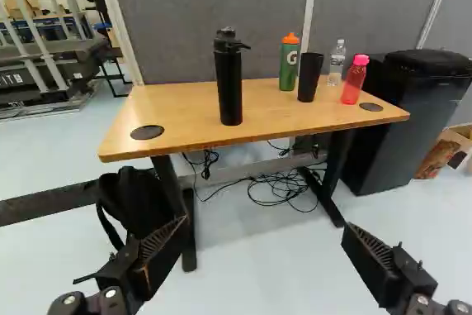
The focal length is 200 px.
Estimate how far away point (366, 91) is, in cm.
115.6
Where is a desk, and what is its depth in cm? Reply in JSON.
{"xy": [186, 127], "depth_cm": 63.0}
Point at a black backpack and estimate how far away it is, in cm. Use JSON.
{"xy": [134, 200], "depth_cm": 88.2}
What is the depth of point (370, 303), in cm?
88.2
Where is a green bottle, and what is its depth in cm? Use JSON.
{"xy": [289, 66], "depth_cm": 86.1}
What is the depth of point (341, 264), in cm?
100.9
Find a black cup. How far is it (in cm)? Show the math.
Location: (310, 78)
Opposite edges: (298, 76), (318, 78)
Span in the image = √((318 - 298)² + (78 - 76)²) = 20 px
Physical span ≈ 7.6 cm
Distance = focal length × physical span / span in the image = 200 × 7.6 / 20 = 76.0 cm
